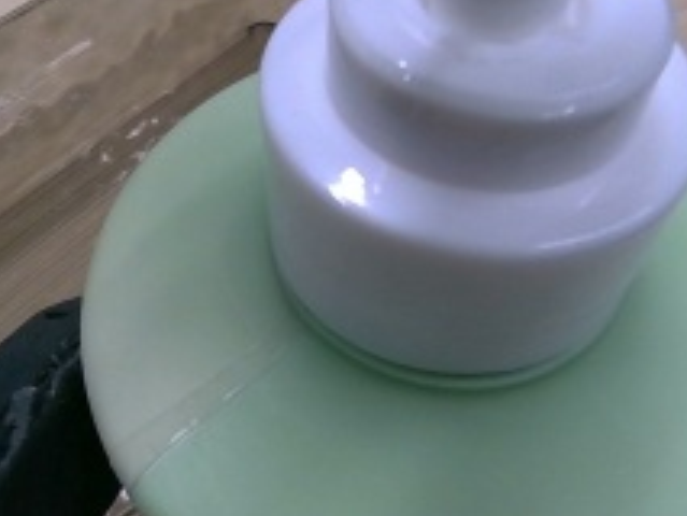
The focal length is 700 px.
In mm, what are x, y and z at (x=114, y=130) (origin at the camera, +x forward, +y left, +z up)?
(337, 109, 60)

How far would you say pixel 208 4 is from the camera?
0.347m

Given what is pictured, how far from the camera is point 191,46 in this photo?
0.351 m

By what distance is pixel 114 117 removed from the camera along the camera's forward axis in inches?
13.18

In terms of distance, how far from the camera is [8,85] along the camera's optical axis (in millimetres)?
281

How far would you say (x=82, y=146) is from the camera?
12.88 inches

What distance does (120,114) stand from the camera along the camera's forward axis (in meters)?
0.336

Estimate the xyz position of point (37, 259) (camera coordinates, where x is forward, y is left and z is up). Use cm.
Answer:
(29.8, 12.9, -0.1)

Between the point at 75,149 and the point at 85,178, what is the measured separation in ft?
0.051

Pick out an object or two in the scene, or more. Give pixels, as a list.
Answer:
- bottle [437,440]

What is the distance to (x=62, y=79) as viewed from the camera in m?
0.300

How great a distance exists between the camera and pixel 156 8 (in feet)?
1.053
